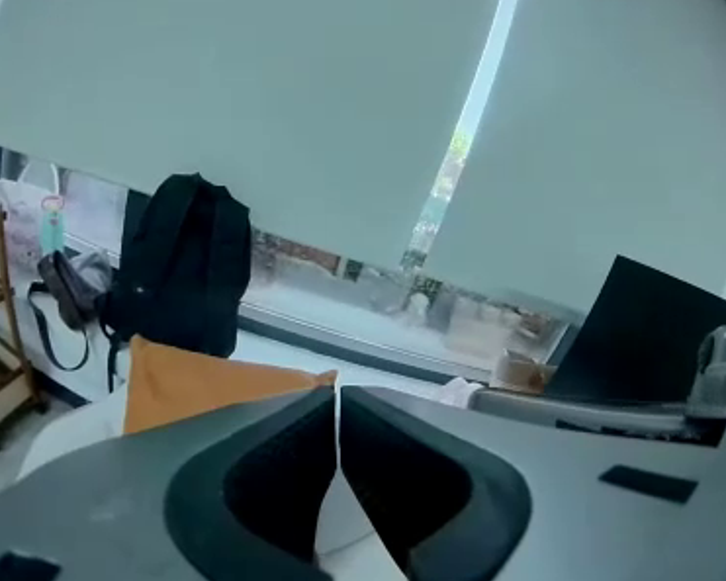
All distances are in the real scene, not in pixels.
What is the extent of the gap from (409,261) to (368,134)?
13.80 inches

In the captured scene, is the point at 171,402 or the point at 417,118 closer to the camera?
the point at 171,402

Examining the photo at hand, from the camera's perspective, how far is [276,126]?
0.617m

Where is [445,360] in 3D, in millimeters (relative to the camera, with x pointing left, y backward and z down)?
(-305, -1098, 264)

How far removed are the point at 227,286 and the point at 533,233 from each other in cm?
82.3

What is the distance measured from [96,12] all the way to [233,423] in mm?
1094

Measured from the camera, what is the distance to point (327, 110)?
61.4cm

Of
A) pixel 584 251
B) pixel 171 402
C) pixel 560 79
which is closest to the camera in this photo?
pixel 171 402

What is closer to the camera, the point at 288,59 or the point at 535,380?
the point at 288,59

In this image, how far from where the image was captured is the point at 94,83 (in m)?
0.490

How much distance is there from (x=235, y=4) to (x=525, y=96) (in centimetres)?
77.5

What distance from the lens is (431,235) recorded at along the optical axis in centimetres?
76.2

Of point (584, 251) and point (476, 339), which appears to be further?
point (476, 339)

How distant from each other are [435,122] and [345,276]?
0.718 meters

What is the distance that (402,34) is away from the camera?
55.0 cm

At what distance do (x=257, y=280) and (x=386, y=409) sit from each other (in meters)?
1.137

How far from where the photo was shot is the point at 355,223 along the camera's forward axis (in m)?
0.732

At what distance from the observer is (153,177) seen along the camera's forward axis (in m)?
0.627

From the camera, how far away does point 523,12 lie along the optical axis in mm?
531

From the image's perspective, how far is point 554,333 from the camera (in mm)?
1203

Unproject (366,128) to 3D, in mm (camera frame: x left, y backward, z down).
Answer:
(-15, -641, -387)

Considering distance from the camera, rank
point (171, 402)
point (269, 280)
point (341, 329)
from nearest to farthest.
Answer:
1. point (171, 402)
2. point (341, 329)
3. point (269, 280)

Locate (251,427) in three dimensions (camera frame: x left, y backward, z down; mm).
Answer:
(30, -77, 39)
